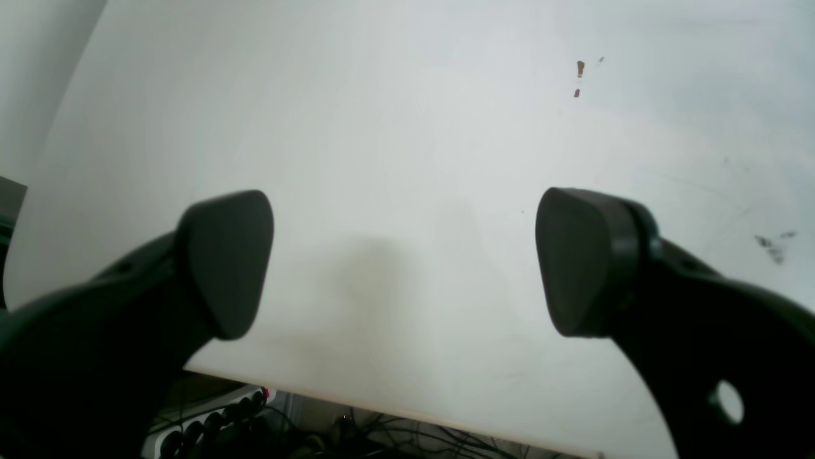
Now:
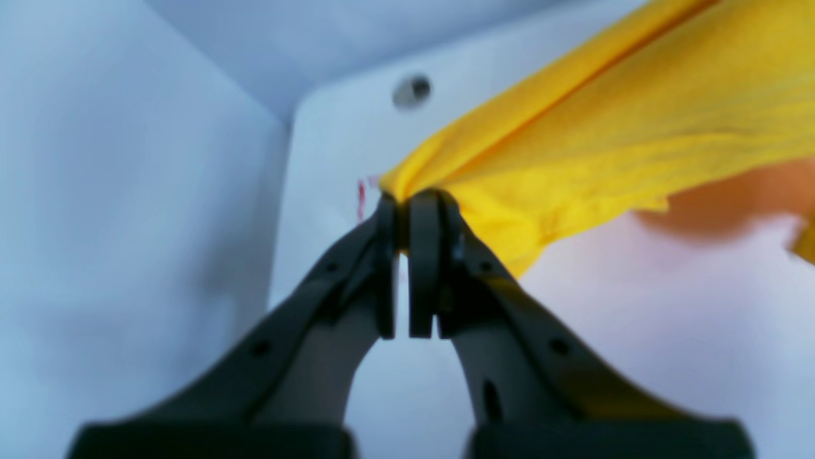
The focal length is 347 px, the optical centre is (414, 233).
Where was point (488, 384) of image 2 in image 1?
on the gripper
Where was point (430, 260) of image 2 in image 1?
moved
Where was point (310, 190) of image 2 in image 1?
out of view
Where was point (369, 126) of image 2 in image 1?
out of view
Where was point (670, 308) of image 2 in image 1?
out of view
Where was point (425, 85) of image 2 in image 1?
out of view
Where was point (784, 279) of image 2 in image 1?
out of view
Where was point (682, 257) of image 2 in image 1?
out of view
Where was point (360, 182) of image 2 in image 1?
out of view
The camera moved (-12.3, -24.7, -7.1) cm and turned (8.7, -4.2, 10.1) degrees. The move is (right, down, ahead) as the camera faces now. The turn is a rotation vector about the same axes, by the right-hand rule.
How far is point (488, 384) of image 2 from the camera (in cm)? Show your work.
Same point in image 1: it moves with the camera, so can't triangulate
Depth by eye ≈ 7.8 cm
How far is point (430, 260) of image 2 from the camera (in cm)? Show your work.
Same point in image 1: it moved, so can't triangulate
Depth by eye ≈ 9.1 cm
